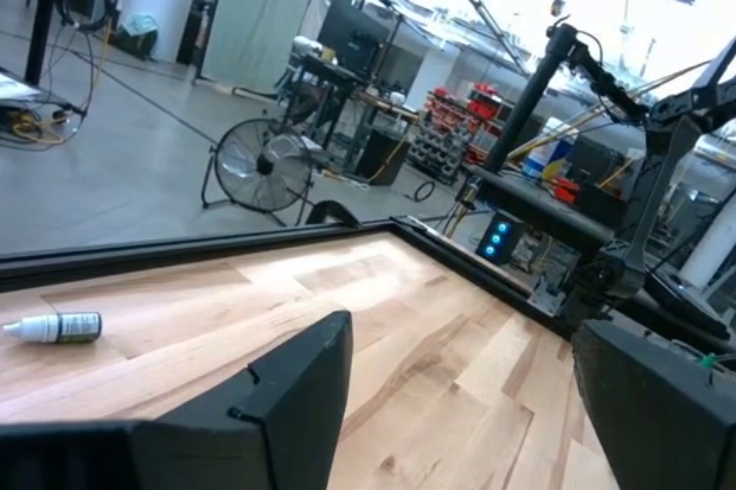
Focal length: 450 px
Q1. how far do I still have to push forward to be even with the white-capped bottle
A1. 6 in

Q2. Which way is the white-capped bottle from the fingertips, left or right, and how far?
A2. Left 10 in

